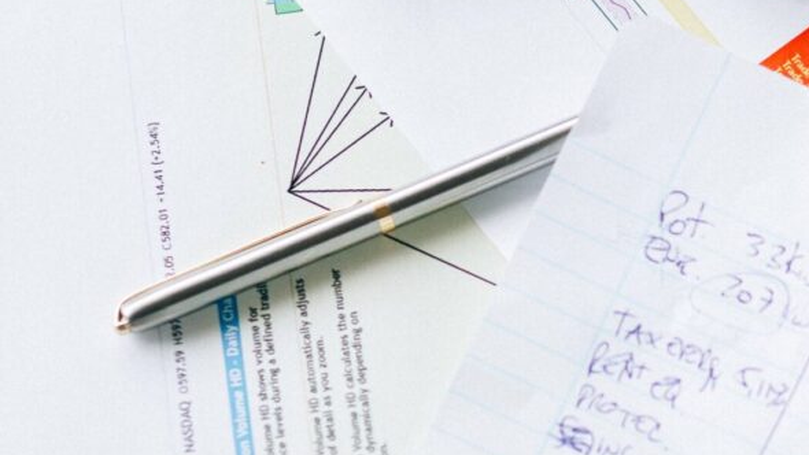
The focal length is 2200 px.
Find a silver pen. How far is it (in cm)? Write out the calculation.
Location: (336, 232)
Opposite edges: (118, 321), (572, 125)
Size in pixels = √((572 − 118)² + (321 − 125)²) = 495 px
True size ≈ 13.5 cm
Depth = focal length × true size / size in pixels = 2200 × 13.5 / 495 = 60.0 cm
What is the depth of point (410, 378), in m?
0.610
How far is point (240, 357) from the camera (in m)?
0.611
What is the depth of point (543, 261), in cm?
58.1
